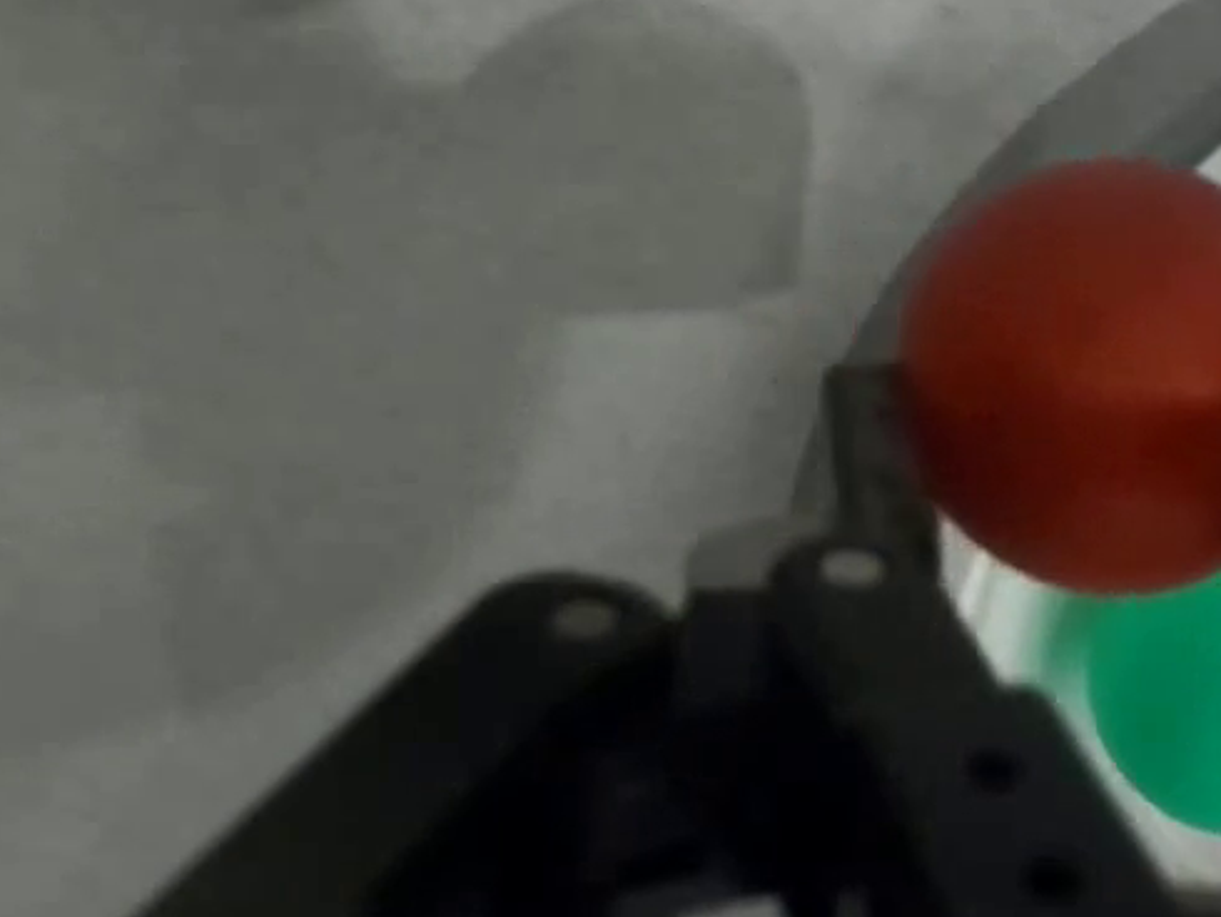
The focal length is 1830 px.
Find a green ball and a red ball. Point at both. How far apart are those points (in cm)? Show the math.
Green ball: pixel (1219, 726), depth ≈ 24.2 cm
Red ball: pixel (1120, 360), depth ≈ 14.9 cm
Gap in the image plane ≈ 6.3 cm
Depth gap = 24.2 − 14.9 = 9.3 cm
Distance = √(gap in the image plane² + depth gap²) = √(6.3² + 9.3²) = 11.2 cm
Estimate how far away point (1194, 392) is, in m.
0.149
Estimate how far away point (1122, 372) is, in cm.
14.9
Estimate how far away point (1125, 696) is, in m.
0.247
